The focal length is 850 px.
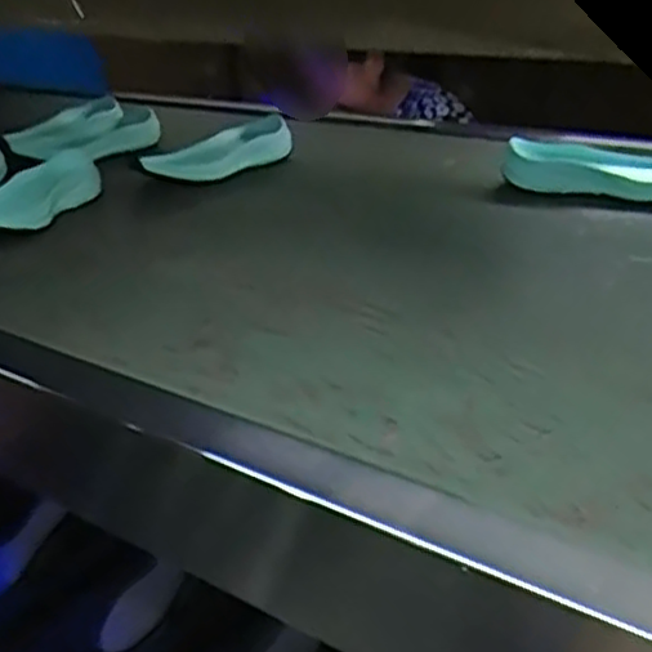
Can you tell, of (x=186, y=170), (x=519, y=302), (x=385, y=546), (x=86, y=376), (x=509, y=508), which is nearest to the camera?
(x=509, y=508)

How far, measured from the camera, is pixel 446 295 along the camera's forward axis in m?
0.654

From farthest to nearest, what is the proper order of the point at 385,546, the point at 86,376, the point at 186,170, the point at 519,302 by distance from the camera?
the point at 186,170 → the point at 385,546 → the point at 519,302 → the point at 86,376

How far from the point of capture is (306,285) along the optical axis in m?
0.680

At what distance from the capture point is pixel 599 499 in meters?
0.400

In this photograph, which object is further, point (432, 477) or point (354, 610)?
point (354, 610)

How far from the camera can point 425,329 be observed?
596 millimetres

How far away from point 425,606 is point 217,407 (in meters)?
0.390

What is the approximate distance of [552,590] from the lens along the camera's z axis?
341mm

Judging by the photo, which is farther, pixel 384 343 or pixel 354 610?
pixel 354 610

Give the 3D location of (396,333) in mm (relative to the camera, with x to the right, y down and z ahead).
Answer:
(49, 5, 592)

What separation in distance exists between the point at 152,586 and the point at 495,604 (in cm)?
41.1

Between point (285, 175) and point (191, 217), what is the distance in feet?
0.471

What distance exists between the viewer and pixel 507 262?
705 mm

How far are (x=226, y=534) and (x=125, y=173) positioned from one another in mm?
445

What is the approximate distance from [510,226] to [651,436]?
0.376 meters

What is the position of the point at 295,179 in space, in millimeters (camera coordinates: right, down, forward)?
(-34, -164, 962)

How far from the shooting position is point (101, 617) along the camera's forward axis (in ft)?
3.119

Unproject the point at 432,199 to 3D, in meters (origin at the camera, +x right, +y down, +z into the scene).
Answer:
(0.111, -0.133, 0.892)

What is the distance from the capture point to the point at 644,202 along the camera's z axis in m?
0.800

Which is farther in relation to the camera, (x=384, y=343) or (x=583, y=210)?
(x=583, y=210)

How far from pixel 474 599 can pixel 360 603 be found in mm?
106

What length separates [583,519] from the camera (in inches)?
15.25
